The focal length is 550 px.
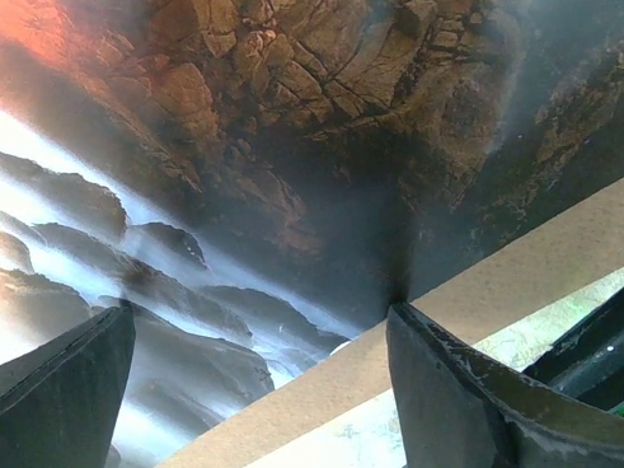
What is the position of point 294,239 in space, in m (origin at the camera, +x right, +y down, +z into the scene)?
(-0.004, 0.001, 0.128)

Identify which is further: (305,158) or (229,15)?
(305,158)

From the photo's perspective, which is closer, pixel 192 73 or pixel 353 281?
pixel 192 73

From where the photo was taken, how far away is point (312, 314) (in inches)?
5.81

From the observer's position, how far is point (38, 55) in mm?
96

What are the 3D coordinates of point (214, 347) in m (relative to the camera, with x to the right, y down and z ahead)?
(-0.029, 0.033, 0.158)

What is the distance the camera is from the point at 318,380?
17.1cm

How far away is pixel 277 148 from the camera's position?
110mm

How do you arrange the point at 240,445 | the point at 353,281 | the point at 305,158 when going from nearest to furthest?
1. the point at 305,158
2. the point at 353,281
3. the point at 240,445

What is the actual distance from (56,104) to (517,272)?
111 millimetres

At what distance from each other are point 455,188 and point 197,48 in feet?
0.197

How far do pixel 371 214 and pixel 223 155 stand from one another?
0.035m

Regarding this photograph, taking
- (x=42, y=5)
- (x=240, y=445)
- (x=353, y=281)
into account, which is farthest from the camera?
(x=240, y=445)

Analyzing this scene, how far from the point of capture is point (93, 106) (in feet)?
0.337

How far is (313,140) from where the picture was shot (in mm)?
108

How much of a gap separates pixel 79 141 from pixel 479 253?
9.3 centimetres

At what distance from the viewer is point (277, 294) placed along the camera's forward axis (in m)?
0.142

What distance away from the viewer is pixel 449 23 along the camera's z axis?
9.3cm

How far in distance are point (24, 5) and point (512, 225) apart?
0.353 ft

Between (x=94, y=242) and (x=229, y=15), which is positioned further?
(x=94, y=242)

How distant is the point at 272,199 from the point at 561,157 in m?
0.060

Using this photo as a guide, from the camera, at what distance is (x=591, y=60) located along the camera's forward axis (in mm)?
98

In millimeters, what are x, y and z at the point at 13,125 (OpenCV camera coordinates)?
(-60, -22, 106)
